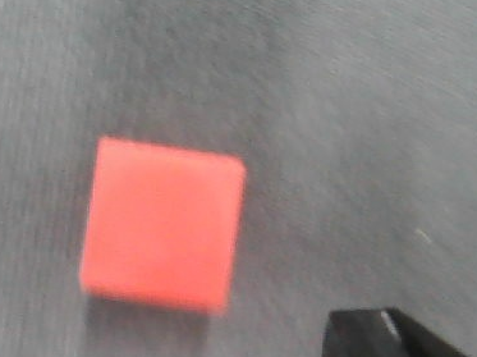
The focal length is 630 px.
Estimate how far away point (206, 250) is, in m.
0.144
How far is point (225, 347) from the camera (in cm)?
17.5
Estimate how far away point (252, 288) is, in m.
0.175
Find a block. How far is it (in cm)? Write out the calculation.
Position in the image: (161, 224)
Edge pixels: (88, 215), (237, 237)
Apparent span = √((237 − 88)² + (237 − 215)²) = 151 px
Real span ≈ 3.5 cm
Depth = focal length × real span ÷ apparent span = 630 × 3.5 ÷ 151 = 14.6 cm
